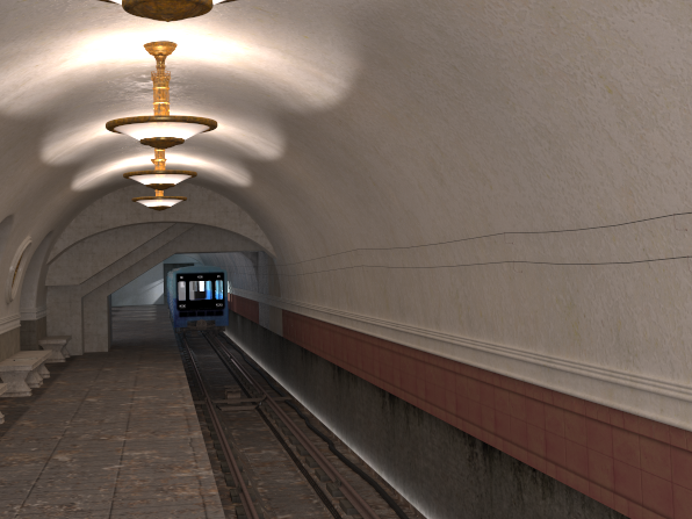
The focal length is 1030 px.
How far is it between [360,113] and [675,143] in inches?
184

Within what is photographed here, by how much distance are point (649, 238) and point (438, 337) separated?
511cm

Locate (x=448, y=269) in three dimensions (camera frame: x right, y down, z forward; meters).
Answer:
(1.01, 0.10, 10.24)

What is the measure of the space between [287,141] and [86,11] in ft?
18.1

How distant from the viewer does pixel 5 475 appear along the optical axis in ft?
33.1

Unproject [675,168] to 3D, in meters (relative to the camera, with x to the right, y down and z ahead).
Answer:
(1.70, -0.47, 5.40)

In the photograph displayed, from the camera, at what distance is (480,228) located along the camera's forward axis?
348 inches

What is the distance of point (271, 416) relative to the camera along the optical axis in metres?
20.6

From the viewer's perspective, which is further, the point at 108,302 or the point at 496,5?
the point at 108,302

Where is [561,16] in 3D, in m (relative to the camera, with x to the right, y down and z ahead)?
(1.12, -1.26, 5.34)

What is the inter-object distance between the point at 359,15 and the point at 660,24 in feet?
9.31

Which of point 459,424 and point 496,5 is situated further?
point 459,424

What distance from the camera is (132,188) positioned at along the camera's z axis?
2324 cm

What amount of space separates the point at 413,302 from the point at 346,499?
110 inches

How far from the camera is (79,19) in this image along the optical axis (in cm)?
781

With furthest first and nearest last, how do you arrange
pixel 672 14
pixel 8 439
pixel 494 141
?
pixel 8 439 > pixel 494 141 > pixel 672 14

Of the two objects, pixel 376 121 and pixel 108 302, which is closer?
pixel 376 121

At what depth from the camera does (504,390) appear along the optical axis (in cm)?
903

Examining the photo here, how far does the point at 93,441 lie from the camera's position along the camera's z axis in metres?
12.0

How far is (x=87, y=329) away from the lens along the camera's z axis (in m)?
25.4

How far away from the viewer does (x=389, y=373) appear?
44.1ft

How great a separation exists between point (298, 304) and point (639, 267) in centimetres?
1555

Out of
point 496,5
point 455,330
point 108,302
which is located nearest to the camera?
point 496,5
